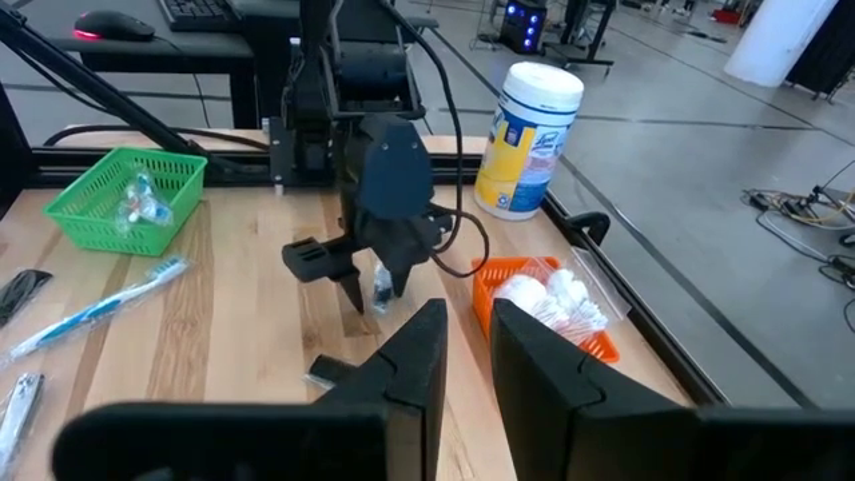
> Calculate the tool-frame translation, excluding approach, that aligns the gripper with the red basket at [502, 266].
right: 79 millimeters, down: 154 millimeters
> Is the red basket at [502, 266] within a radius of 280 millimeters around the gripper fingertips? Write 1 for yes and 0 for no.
0
